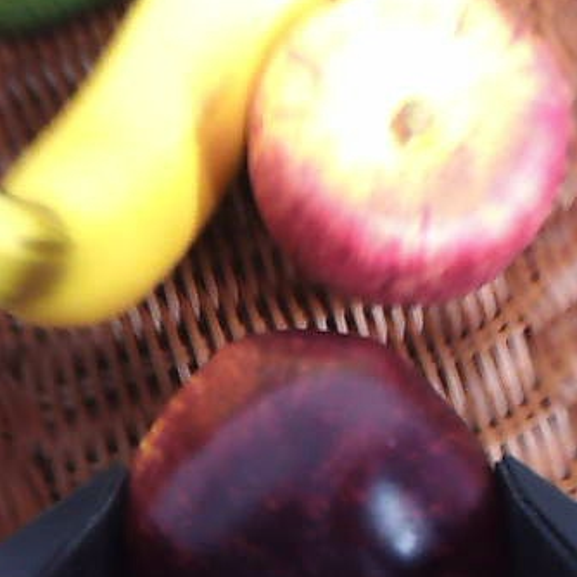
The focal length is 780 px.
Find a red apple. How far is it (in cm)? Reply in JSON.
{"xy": [412, 120], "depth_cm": 15.7}
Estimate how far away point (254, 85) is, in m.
0.177
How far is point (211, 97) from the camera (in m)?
0.173
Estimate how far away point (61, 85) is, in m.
0.223
